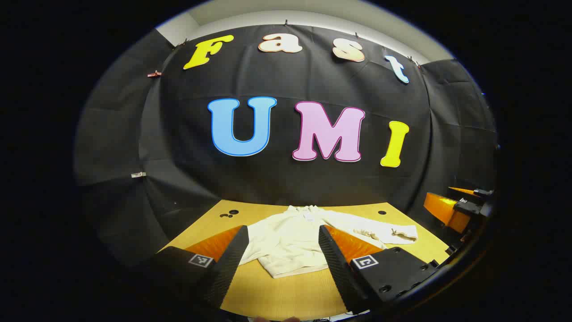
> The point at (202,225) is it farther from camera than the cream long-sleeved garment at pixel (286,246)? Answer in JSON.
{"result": true}
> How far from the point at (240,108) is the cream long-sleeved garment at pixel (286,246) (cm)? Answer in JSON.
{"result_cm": 68.5}
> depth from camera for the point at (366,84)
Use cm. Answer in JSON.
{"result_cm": 54.0}
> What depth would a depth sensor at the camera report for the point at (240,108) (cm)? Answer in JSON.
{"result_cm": 59.7}
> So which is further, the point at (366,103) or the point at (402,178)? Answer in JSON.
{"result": "point at (402,178)"}
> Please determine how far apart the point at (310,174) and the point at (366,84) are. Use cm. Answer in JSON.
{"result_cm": 62.1}
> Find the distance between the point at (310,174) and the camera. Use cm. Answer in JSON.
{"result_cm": 71.0}
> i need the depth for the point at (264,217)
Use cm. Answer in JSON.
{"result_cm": 65.2}
